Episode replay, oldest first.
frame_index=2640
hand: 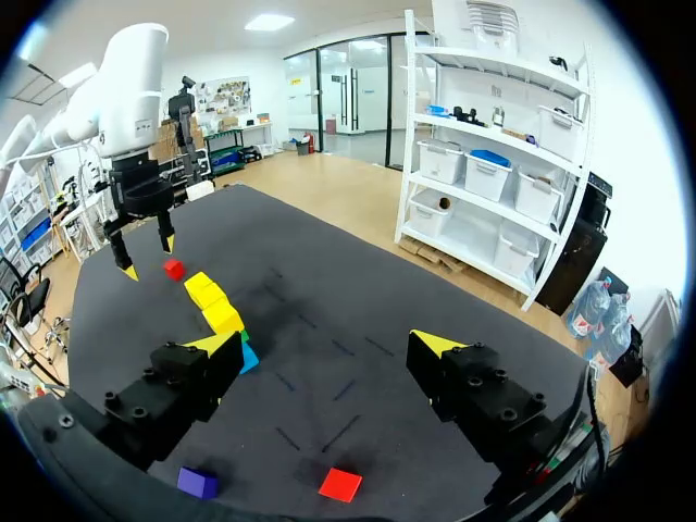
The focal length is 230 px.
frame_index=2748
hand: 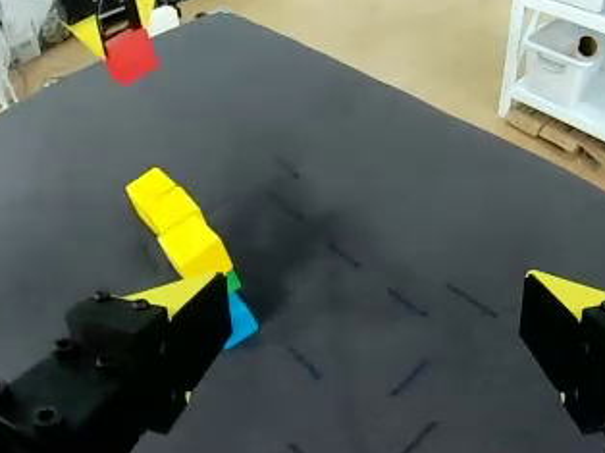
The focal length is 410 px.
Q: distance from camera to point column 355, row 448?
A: 0.227 m
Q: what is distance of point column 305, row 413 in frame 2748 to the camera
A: 0.249 m
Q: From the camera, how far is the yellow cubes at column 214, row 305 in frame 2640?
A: 0.219 m
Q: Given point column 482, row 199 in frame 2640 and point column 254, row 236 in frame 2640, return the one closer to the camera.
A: point column 254, row 236 in frame 2640
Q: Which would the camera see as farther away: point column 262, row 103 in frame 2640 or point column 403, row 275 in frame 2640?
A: point column 262, row 103 in frame 2640
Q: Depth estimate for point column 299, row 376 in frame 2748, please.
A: 0.266 m
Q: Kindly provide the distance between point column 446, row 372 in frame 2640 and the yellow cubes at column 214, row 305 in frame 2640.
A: 0.226 m
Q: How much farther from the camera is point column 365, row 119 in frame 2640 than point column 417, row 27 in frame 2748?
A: 0.995 m
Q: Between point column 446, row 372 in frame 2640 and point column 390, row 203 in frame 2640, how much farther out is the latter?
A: 2.290 m
